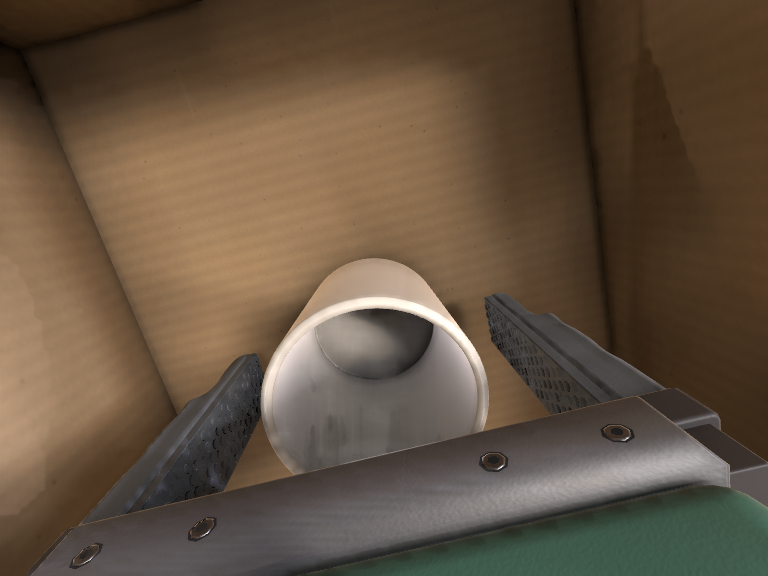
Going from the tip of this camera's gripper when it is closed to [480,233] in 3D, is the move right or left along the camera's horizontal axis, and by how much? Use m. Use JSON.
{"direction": "right", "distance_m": 0.059}

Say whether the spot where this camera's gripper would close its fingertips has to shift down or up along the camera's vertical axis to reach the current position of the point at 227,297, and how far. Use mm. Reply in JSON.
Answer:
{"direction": "up", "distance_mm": 23}

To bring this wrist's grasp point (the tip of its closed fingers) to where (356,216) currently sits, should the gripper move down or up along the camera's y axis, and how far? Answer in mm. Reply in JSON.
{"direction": "up", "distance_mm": 68}

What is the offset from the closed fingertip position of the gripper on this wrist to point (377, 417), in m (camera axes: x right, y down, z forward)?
(0.001, 0.036, 0.005)

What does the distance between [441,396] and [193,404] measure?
10.3cm

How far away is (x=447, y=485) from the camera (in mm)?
61

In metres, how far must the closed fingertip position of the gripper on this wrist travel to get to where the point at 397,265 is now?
0.04

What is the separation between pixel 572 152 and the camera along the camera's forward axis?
20.7cm

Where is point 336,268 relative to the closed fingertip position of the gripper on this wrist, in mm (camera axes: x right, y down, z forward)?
(-23, -40, 35)

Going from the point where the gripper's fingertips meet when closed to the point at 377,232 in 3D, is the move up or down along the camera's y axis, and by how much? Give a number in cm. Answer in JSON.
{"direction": "up", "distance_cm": 6.0}

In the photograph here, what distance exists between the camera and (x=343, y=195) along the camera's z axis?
0.21m

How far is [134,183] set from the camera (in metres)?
0.20

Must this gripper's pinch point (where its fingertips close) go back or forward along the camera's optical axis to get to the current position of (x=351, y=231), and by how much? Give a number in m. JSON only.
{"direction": "forward", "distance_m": 0.030}

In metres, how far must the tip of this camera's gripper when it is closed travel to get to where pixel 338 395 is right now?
0.04

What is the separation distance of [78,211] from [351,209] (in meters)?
0.14

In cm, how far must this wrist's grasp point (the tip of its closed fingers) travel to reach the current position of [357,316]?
3.7

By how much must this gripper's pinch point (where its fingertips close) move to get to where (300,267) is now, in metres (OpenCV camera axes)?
(-0.043, -0.040, 0.034)

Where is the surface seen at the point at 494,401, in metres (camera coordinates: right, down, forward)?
(0.070, 0.072, 0.243)

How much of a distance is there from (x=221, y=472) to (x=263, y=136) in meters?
0.16

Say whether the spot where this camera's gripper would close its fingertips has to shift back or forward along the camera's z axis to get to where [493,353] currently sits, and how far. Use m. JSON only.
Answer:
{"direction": "forward", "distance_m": 0.051}
